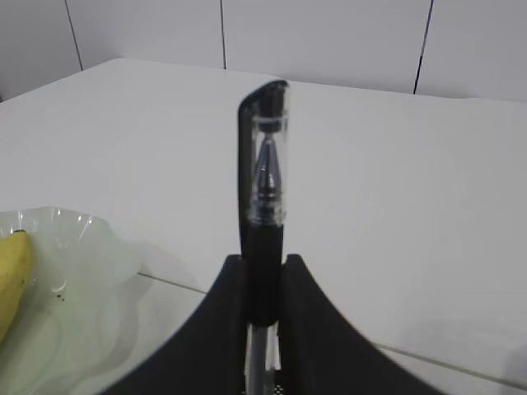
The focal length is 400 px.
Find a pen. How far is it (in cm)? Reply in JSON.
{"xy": [262, 113], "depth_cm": 9.6}
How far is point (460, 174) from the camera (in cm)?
50.0
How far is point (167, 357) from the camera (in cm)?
7.0
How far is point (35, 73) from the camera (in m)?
1.047
